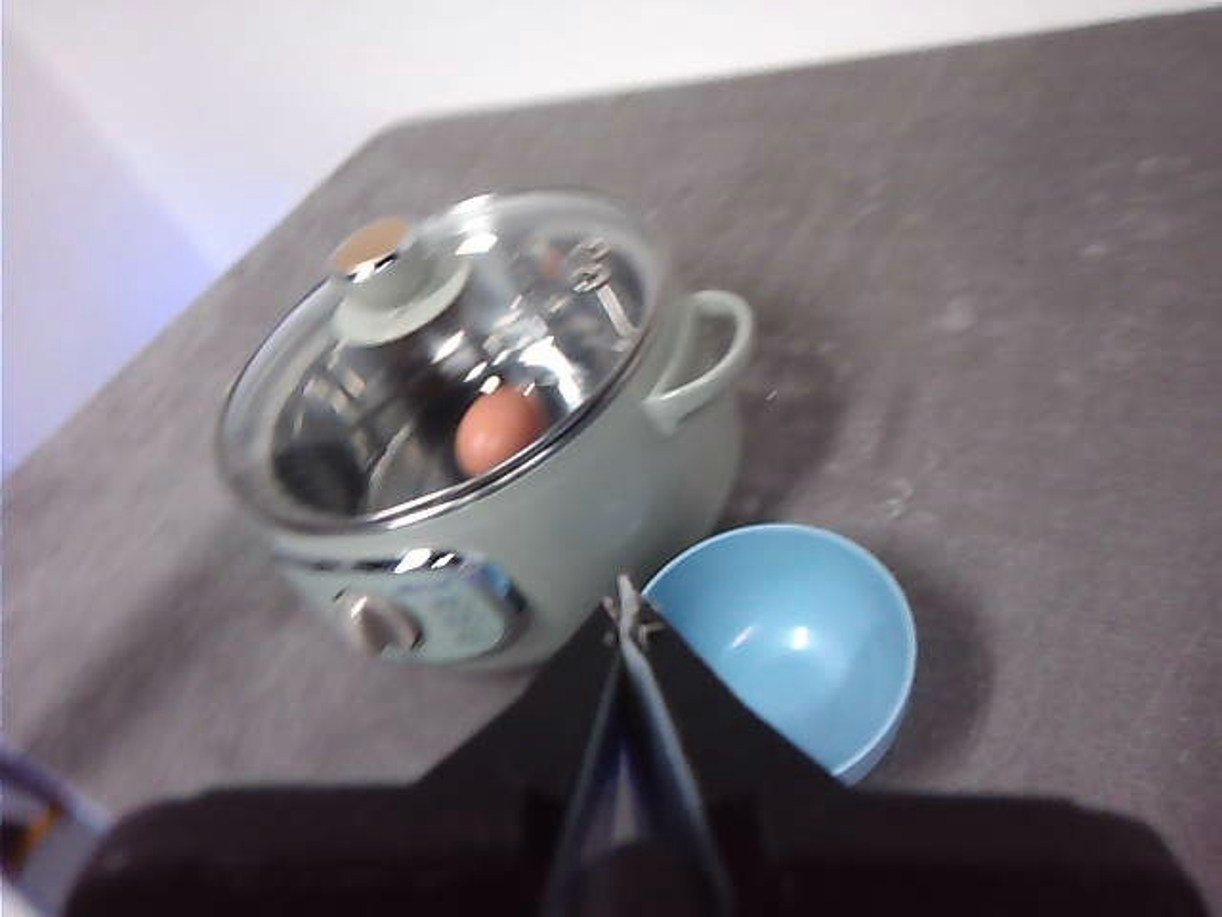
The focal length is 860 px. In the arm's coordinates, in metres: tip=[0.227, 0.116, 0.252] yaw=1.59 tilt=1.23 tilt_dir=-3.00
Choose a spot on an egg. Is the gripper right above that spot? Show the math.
Egg: pixel (501, 428)
Going straight down, the gripper lands: below the picture
Gap right in the picture ~ -0.116 m
Gap up in the picture ~ 0.255 m
Picture right, in the arm's axes = (cos(yaw), sin(yaw)) = (cos(1.59), sin(1.59)) = (-0.019, 1.000)
Picture up, in the arm's axes = (-sin(yaw), cos(yaw)) = (-1.000, -0.019)
Move = gap right * picture right + gap up * picture up = -0.116 * (-0.019, 1.000) + 0.255 * (-1.000, -0.019) = (-0.253, -0.121) m
Target = tip + move = (0.227, 0.116) + (-0.253, -0.121) = (-0.026, -0.005) m
Length of the move = sqrt((-0.253)**2 + (-0.121)**2) = 0.280 m
Lined up (within 0.02 m)? 0.280 >= 0.02, so no
